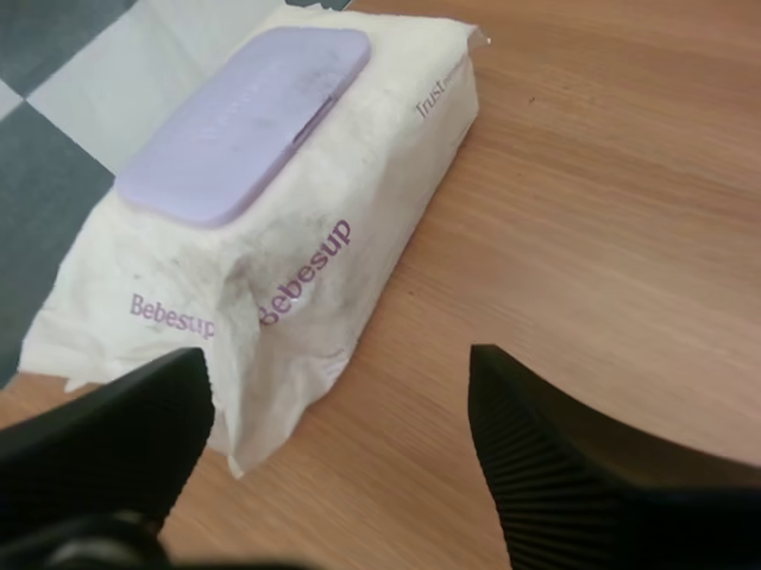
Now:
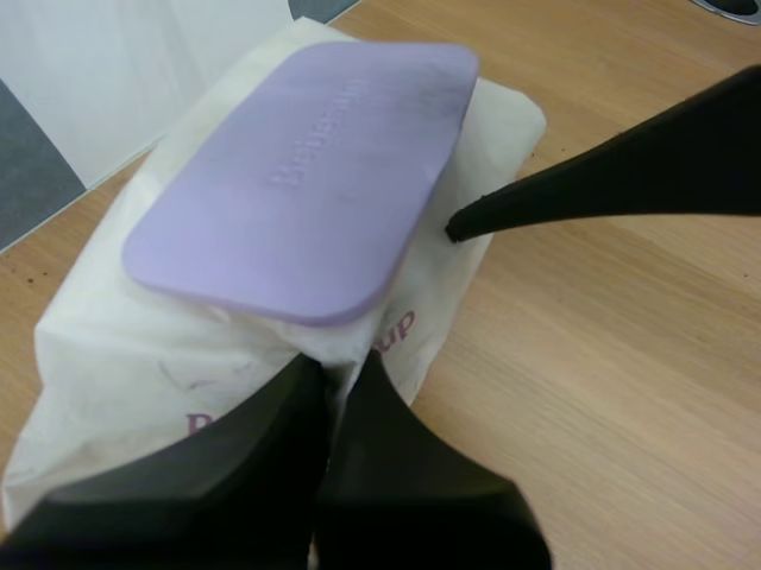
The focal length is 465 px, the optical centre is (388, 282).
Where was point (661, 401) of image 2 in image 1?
[657, 326]
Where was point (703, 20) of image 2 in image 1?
out of view
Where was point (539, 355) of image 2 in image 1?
[527, 296]
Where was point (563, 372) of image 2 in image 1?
[551, 309]
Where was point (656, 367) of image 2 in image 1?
[654, 293]
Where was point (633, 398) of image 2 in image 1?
[624, 326]
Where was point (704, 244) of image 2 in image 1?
[727, 154]
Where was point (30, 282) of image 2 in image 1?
hidden
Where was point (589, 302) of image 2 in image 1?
[583, 238]
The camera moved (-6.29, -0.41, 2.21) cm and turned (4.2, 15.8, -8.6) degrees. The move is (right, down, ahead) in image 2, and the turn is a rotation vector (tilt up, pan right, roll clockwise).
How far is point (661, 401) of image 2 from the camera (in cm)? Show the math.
Same point in image 1: (657, 326)
Lens distortion: small
With the camera's turn undone = (657, 326) rotated by (-4.2, -15.8, 8.6) degrees = (498, 381)
Parallax in x = 498 − 661 = -163 px
Pixels from centre = 498 − 388 = 110 px
Depth = (focal length × move right − pixels from centre × move ahead) ÷ parallax = (465 × (-6.29) − 110 × 2.21) ÷ (-163) = (-2924.85 − 243.1) ÷ (-163) = -3167.95 ÷ (-163) = 19.4 cm
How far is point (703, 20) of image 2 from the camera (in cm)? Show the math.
Same point in image 1: out of view, so can't triangulate
Estimated depth ≈ 37.2 cm
